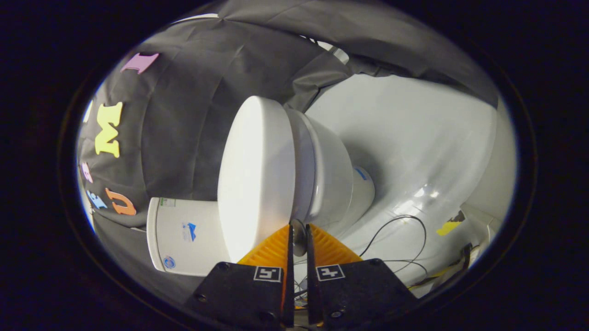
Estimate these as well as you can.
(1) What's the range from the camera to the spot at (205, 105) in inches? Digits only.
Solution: 26.6
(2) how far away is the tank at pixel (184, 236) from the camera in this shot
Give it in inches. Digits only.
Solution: 12.7
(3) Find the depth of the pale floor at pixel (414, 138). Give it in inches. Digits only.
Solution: 15.1
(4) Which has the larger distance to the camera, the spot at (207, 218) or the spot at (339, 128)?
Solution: spot at (339, 128)
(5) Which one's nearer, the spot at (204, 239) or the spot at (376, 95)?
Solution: spot at (204, 239)
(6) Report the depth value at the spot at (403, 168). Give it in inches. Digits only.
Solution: 16.3
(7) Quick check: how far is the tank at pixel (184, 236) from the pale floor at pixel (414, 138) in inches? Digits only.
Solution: 34.3
